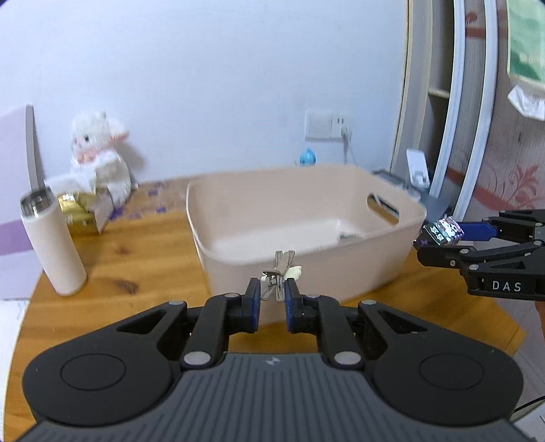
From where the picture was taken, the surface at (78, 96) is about 45.7 centimetres away.
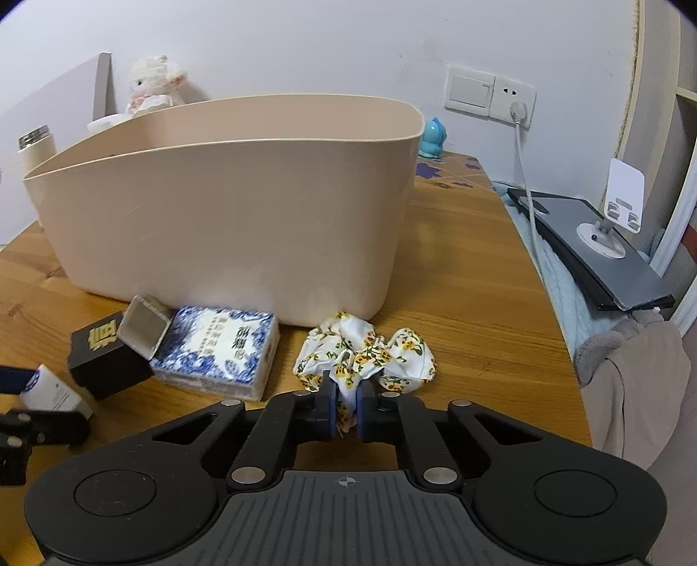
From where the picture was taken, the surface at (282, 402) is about 9.2 centimetres away.
